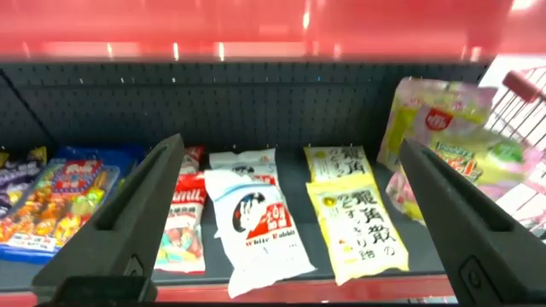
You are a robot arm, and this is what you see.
I'm trying to tell which is farther from the camera, point x=146, y=246 or point x=222, y=97. Format: JSON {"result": "point x=222, y=97"}
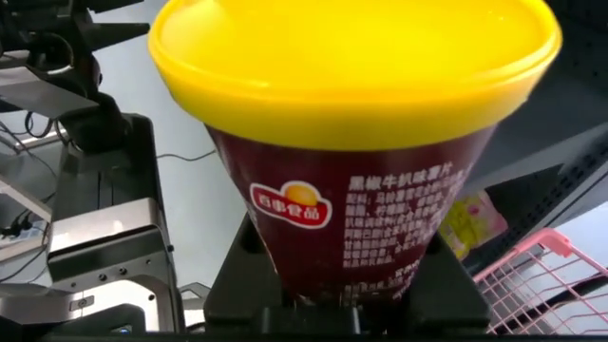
I'm trying to tell which is farther from the camera, point x=172, y=307 or point x=114, y=186. Format: JSON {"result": "point x=114, y=186"}
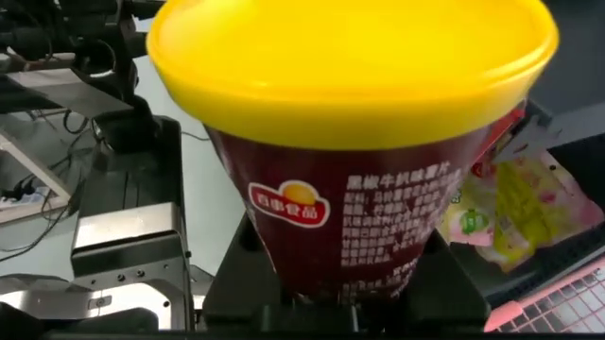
I'm trying to tell which is farther from the camera, point x=556, y=89 or point x=80, y=163. Format: JSON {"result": "point x=80, y=163"}
